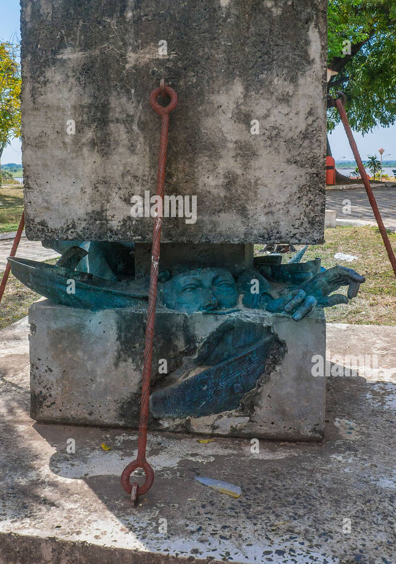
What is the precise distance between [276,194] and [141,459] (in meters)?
1.20

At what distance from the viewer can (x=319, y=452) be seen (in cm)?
251

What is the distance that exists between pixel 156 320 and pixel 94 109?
3.21 feet

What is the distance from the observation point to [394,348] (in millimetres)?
3773

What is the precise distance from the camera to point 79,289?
8.61 feet

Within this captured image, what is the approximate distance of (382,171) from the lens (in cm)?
3087

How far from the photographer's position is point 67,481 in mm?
2238

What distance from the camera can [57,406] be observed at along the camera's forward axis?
2.71 metres

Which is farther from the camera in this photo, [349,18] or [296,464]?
[349,18]

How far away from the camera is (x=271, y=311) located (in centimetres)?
256

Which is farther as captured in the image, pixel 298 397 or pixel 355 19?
pixel 355 19

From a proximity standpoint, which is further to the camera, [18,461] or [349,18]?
[349,18]

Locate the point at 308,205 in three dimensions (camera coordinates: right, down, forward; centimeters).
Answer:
(47, -33, 244)

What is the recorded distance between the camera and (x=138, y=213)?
8.18 ft

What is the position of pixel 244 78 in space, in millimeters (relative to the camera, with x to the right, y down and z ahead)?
(197, -853, 2351)

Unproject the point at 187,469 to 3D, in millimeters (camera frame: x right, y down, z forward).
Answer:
(-43, 742, 2347)

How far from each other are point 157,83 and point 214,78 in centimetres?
25

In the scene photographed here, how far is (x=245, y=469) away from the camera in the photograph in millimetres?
2349

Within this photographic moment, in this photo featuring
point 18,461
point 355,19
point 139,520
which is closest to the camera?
point 139,520

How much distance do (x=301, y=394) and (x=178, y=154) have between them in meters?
1.17

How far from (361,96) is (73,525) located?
21492mm

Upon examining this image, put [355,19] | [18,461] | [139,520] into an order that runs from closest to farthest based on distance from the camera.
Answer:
[139,520], [18,461], [355,19]

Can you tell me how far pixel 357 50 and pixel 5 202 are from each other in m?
14.1
